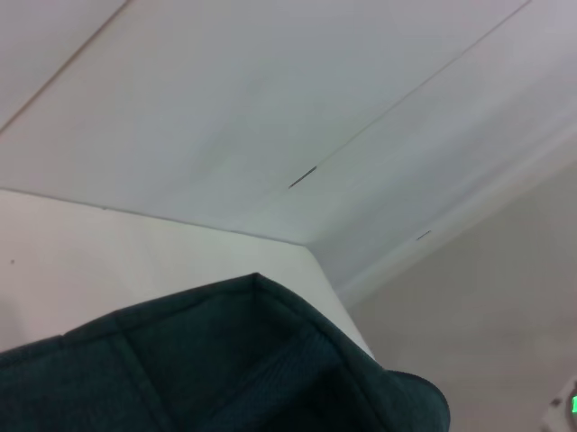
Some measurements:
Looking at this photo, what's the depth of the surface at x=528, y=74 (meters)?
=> About 0.715 metres
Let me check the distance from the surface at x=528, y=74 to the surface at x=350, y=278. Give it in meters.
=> About 0.667 metres
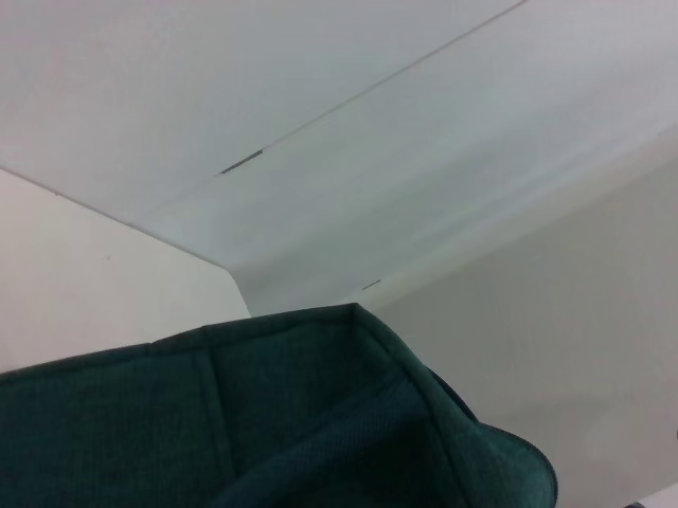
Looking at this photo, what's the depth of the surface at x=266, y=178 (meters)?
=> About 0.612 metres
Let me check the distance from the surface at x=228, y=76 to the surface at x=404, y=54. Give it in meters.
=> About 0.147 metres
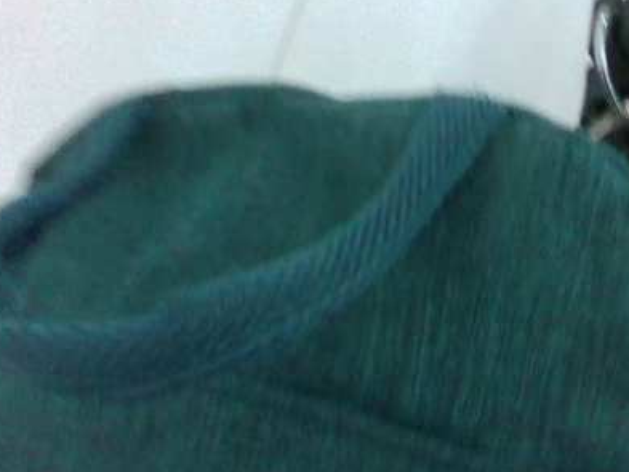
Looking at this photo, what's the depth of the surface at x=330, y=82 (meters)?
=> About 0.701 metres
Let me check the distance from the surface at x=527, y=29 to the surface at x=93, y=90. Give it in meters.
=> About 0.511 metres
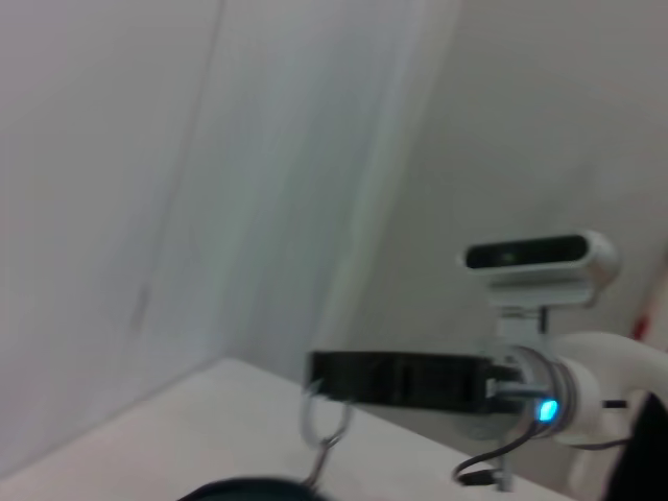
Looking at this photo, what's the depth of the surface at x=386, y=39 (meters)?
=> About 0.966 metres
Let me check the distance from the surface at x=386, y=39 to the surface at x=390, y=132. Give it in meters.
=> About 0.253 metres
